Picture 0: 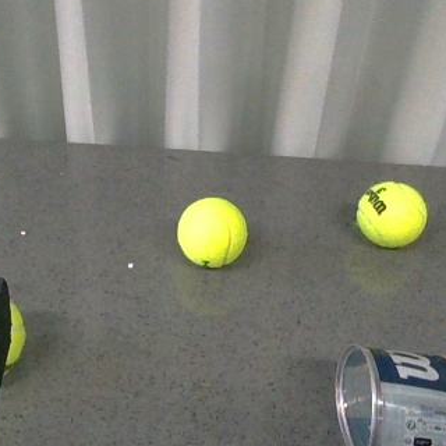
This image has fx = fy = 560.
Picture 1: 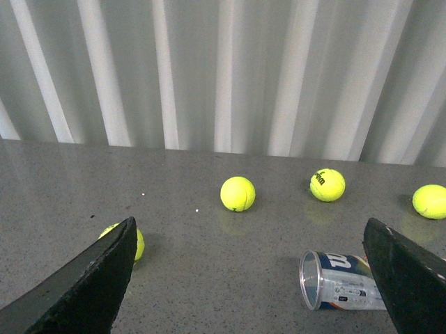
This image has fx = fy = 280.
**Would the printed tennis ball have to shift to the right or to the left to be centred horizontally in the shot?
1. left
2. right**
1. left

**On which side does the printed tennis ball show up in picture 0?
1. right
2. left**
1. right

